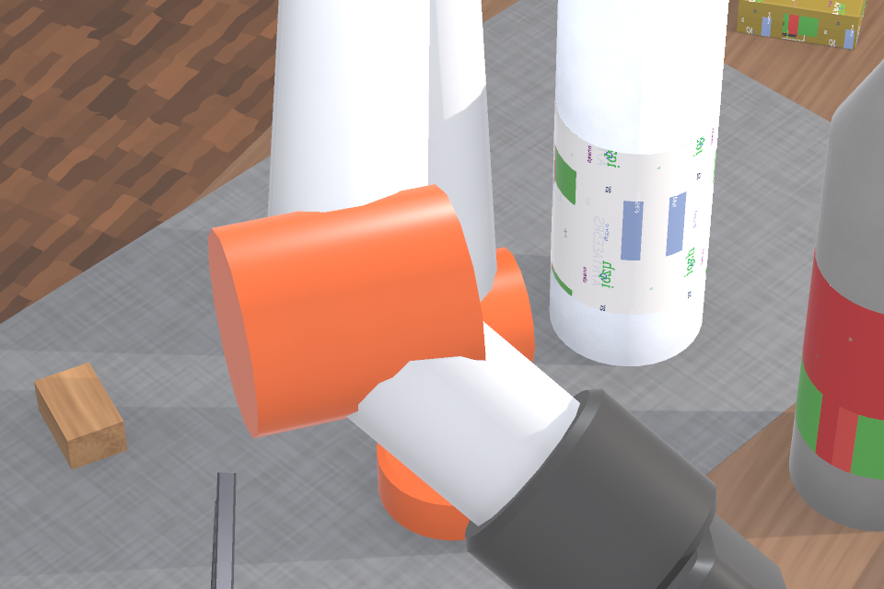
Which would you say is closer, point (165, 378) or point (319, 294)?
point (319, 294)

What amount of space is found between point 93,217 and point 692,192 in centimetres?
133.4

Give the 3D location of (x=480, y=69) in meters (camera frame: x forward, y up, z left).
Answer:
(1.207, 0.106, -0.018)

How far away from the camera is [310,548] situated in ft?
4.419

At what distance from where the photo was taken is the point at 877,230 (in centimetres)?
121.8

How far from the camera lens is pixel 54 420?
1.389 m

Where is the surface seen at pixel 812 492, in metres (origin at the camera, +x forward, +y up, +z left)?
(1.359, -0.105, -0.196)

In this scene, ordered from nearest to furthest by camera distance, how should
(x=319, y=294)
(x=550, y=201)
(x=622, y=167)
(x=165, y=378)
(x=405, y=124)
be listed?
1. (x=319, y=294)
2. (x=405, y=124)
3. (x=622, y=167)
4. (x=165, y=378)
5. (x=550, y=201)

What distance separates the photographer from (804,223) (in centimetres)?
153.4

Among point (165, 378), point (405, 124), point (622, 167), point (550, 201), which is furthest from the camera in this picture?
point (550, 201)

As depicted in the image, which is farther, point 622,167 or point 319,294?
point 622,167

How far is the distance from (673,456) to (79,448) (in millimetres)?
688

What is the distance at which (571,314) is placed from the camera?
56.64 inches

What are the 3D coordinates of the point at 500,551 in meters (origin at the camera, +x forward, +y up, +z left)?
(0.735, -0.074, -0.017)

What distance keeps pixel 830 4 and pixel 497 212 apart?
27.6 centimetres

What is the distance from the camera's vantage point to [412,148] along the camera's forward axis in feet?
2.509

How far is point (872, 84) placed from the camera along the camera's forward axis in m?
1.206

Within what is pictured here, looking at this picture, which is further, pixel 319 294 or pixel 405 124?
pixel 405 124

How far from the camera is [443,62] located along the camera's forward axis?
3.902 ft

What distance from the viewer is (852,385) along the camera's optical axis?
4.231 ft

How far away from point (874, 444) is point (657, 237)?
0.166 meters

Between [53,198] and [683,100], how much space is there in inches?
55.67

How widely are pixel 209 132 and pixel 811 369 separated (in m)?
1.480
